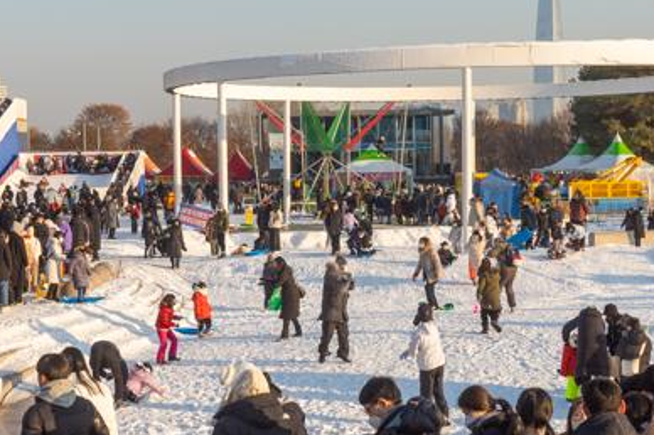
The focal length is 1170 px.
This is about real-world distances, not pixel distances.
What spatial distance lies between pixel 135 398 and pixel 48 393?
8.37 meters

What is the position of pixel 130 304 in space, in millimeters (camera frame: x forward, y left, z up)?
(21286, 3618, -1601)

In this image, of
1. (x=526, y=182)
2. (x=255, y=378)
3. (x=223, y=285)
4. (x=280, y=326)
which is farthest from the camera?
(x=526, y=182)

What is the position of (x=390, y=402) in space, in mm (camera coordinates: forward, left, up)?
(5391, -289, -849)

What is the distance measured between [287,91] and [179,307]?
52.4 feet

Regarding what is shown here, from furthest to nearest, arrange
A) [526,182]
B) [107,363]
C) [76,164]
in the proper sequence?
[76,164] > [526,182] > [107,363]

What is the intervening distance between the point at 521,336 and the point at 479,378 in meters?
2.56

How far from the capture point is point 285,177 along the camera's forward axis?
36.7 metres

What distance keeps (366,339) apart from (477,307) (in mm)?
2757

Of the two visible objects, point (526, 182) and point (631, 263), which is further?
point (526, 182)

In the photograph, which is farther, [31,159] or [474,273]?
[31,159]

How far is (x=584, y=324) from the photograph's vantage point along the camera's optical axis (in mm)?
12692

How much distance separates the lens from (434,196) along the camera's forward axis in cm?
3294

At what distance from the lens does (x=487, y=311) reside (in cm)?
1786

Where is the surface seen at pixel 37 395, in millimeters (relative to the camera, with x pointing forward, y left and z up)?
(6116, 1538, -948)

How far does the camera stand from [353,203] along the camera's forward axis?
104ft

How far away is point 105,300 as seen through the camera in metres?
21.1

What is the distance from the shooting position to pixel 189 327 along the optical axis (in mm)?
19651

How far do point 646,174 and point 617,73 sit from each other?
17933mm

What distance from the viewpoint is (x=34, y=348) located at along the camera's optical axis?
17.4 metres

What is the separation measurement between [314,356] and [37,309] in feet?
18.1

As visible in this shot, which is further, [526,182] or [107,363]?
[526,182]

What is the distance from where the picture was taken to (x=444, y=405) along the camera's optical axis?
515 inches
